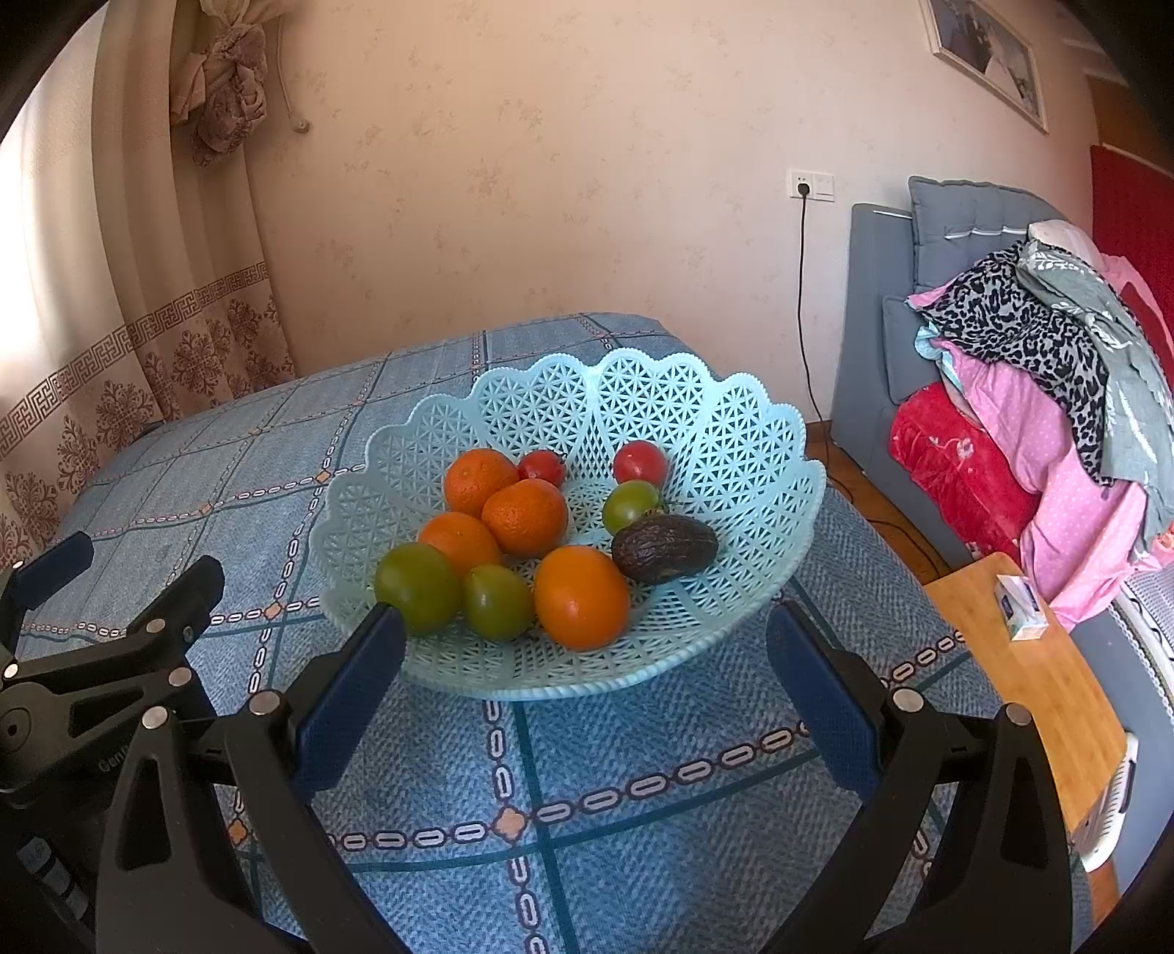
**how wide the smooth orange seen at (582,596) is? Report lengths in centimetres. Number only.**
3.5

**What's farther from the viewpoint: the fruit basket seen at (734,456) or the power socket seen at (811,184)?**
power socket

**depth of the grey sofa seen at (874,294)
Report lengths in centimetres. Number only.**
109.4

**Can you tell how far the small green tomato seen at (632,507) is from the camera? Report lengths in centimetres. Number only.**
19.6

